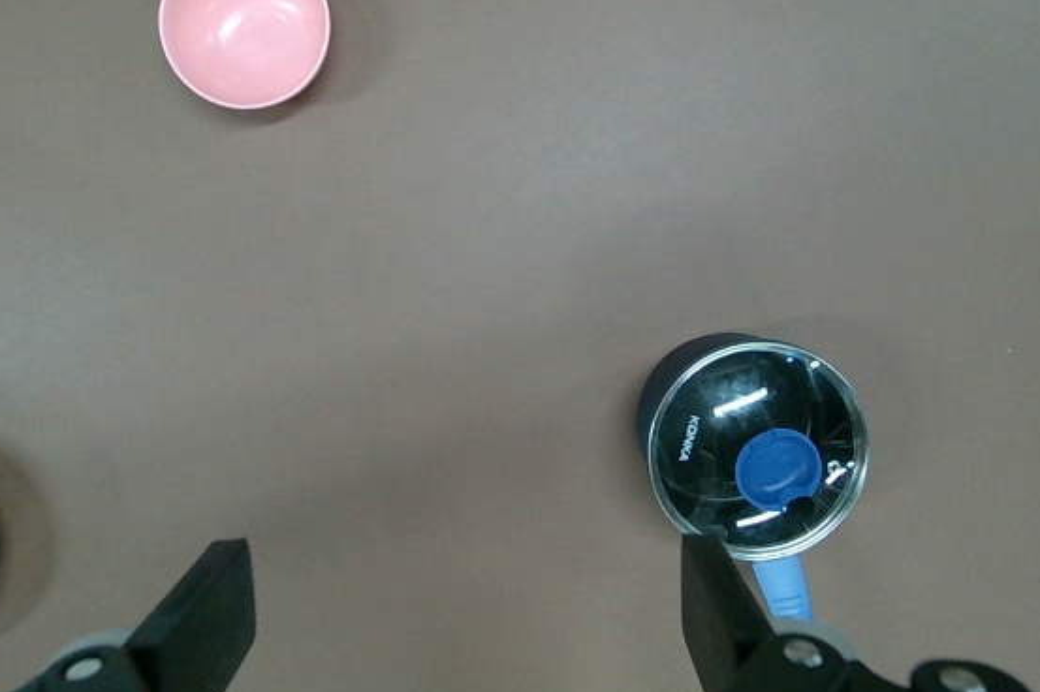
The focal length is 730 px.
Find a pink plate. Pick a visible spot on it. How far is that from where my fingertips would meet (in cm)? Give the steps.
Where the fingertips would meet: pixel (468, 549), depth ~ 16.4 cm
Pink plate: pixel (245, 27), depth ~ 60.7 cm
Forward = object depth - fingertip depth = 60.7 - 16.4 = 44.3 cm
Right of the fingertips ~ -21.6 cm
Down from the fingertips ~ -27.6 cm
Total distance = sqrt(forward**2 + right**2 + down**2) = sqrt(44.3**2 + (-21.6)**2 + (-27.6)**2) = 56.5 cm
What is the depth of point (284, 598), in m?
0.661
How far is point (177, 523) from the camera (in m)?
0.659
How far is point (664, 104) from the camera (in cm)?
62.7
